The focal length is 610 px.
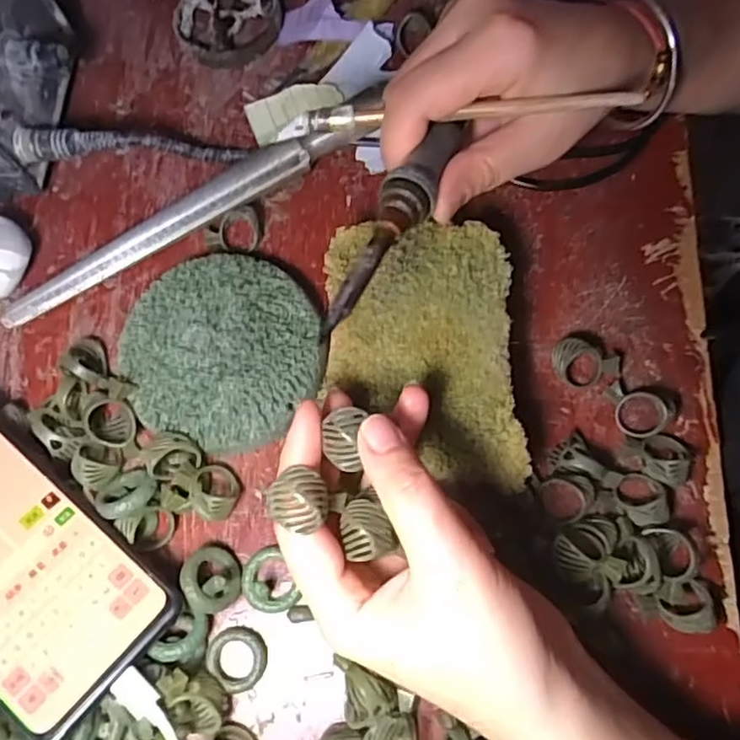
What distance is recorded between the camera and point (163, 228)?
34.1 centimetres

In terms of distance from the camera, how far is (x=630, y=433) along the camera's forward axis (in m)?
0.314

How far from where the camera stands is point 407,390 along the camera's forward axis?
0.820ft

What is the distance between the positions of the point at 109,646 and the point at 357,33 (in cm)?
36.9

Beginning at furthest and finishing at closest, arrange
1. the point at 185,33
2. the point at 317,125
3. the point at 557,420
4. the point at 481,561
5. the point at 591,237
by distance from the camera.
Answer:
the point at 185,33, the point at 591,237, the point at 557,420, the point at 317,125, the point at 481,561

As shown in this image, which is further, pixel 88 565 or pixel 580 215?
pixel 580 215

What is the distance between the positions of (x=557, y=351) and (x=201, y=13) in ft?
1.063

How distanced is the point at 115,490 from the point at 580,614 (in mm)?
227

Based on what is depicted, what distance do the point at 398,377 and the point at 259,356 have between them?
7.4 centimetres

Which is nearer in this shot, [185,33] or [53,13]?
[53,13]

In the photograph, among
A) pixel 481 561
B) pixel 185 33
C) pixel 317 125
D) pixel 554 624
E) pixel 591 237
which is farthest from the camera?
pixel 185 33

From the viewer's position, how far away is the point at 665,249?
1.147 feet

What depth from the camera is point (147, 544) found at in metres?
0.300

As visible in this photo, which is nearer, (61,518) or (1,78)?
(61,518)

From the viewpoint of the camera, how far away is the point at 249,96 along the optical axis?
0.392 meters

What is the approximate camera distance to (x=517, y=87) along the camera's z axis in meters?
0.248

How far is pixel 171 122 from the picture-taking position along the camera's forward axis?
38.5 cm

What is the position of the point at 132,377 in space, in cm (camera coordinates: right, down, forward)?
(-12.0, 0.4, 30.9)

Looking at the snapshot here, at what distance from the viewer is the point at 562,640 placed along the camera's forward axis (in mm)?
226

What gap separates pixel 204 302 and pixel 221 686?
0.602 feet

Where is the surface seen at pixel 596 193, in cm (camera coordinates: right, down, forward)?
(13.3, -10.4, 36.0)

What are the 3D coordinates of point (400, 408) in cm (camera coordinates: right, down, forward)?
(1.3, 1.6, 25.0)

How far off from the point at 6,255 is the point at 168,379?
115 mm
